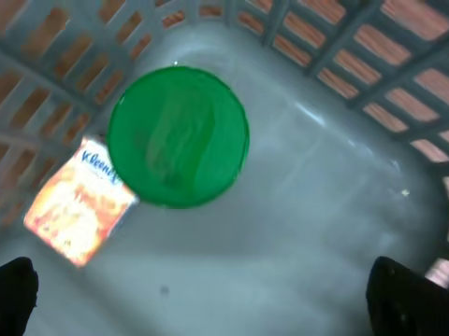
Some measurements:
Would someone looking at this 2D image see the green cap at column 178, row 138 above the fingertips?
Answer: Yes.
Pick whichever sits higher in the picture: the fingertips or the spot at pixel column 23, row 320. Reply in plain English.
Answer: In the picture, the fingertips appear higher than the spot at pixel column 23, row 320.
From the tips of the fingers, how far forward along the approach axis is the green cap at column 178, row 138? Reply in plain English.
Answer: The along-axis distance from the fingertips to the green cap at column 178, row 138 works out to 6.7 centimetres.
